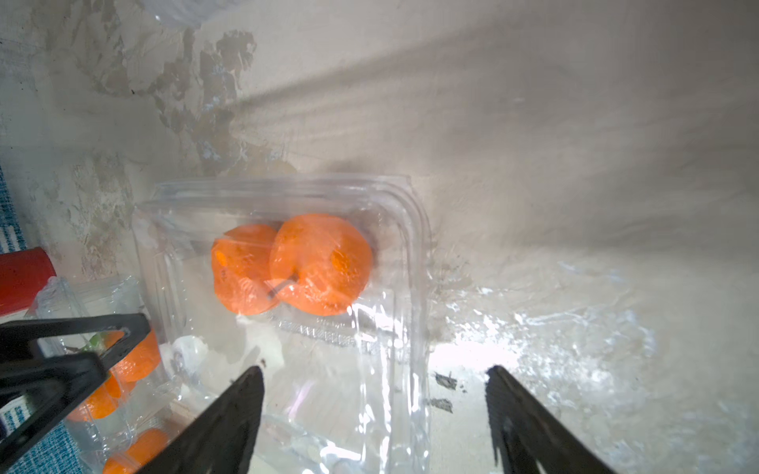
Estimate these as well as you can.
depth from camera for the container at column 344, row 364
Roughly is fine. roughly 20 cm
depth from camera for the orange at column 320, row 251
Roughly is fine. roughly 14 cm
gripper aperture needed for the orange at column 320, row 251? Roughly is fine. roughly 6 cm
